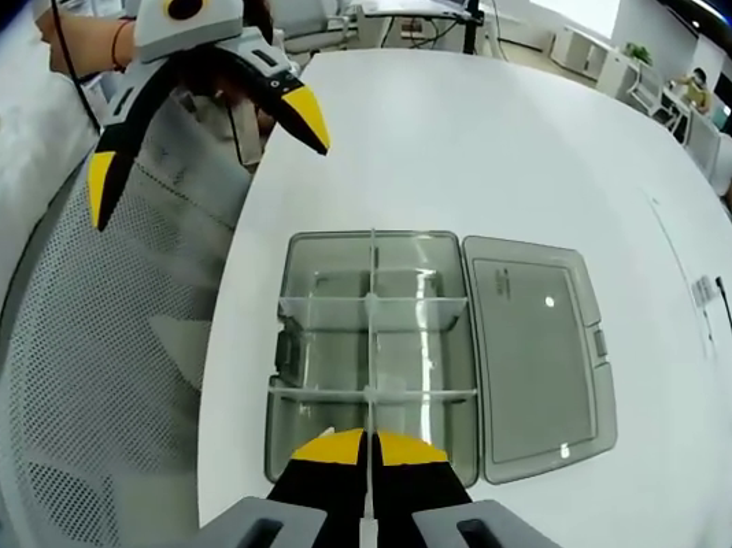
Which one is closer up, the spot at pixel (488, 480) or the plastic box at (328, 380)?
The spot at pixel (488, 480)

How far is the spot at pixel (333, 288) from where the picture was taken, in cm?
22.9 cm

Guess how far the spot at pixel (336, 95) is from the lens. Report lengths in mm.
410 mm

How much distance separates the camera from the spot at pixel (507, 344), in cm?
17.2 cm

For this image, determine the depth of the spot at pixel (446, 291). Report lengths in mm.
215 mm

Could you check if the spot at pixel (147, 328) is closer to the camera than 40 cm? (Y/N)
Y

